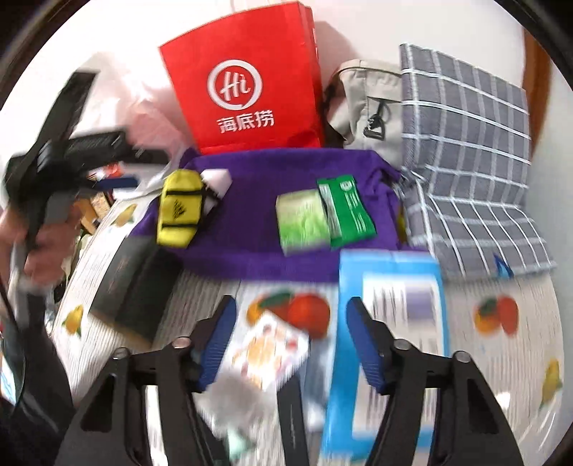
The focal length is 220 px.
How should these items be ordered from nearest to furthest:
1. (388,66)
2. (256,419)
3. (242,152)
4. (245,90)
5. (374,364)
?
1. (374,364)
2. (256,419)
3. (388,66)
4. (245,90)
5. (242,152)

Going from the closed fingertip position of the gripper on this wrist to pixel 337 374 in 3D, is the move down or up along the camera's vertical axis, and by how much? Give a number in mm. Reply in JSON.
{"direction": "down", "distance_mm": 49}

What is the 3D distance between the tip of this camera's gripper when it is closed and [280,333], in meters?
0.075

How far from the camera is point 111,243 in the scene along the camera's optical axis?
325mm

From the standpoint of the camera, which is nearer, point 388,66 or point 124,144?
point 124,144

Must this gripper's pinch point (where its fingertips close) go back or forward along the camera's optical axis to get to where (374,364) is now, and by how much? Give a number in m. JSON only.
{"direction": "back", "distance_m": 0.058}

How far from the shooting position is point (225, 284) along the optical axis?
0.791 ft

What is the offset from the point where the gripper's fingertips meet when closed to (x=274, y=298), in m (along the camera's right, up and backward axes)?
(-0.019, -0.021, -0.095)

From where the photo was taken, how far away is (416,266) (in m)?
0.156

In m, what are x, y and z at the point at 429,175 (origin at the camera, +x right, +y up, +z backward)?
(0.183, 0.089, -0.241)

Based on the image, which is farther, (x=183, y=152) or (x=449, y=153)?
(x=183, y=152)

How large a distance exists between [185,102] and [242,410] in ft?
1.411

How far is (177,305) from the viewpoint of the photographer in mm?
233

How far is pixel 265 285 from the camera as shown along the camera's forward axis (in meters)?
0.234

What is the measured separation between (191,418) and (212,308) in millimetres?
196

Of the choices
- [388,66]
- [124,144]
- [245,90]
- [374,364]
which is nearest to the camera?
[374,364]

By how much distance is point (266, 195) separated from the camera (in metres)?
0.317

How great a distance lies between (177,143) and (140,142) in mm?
78

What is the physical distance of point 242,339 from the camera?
0.199 m

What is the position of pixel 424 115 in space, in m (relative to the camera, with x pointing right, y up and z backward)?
(0.158, 0.151, -0.192)

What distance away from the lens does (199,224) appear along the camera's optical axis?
0.903ft

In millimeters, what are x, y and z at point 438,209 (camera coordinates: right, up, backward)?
(191, 44, -237)

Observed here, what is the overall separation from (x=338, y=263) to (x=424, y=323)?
3.71 inches

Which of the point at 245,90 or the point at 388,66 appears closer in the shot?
the point at 388,66

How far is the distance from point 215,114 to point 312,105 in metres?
0.157

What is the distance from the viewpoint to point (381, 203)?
0.244 metres

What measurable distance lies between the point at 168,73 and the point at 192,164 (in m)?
0.182
